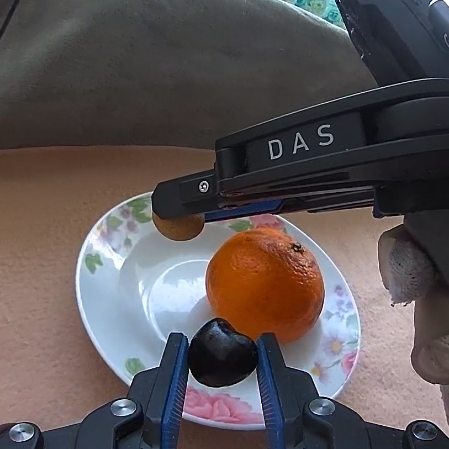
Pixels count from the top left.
Q: what is distance of the big orange to the camera
Report lengths in cm.
A: 17.7 cm
Q: Could you check which is nearer to the camera, the dark cherry or the brown longan?
A: The dark cherry
Q: What's the grasp width for the dark cherry? Report lengths in cm.
A: 2.4 cm
Q: What's the length of the vector from the white flowered plate at (111,286) to the grey blanket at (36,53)? Report lengths in cm.
A: 18.5 cm
Q: Find the distance between the grey blanket and the camera. Report lengths in cm.
A: 19.2 cm
